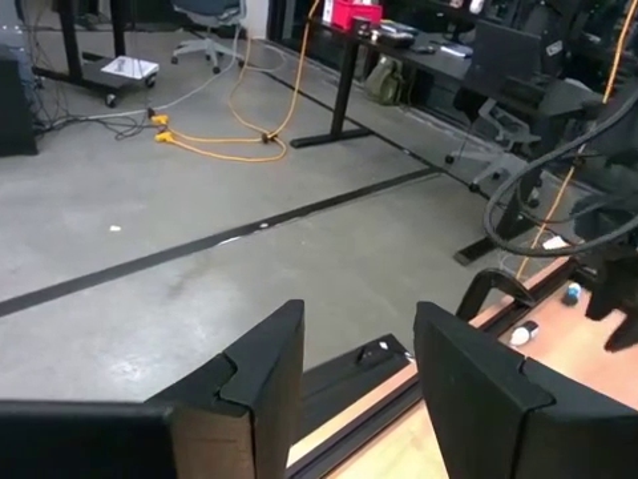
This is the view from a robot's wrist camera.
Give the range difference of the spot at (x=160, y=83) relative to the spot at (x=204, y=202). (in m) Format: JSON
Answer:
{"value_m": 1.24}
Is the spot at (x=160, y=371) at a shallower depth than the spot at (x=297, y=85)? Format: JSON
Answer:
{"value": true}
Does the spot at (x=408, y=261) sit beyond the 1m mark from the camera? Format: JSON
Answer:
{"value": true}
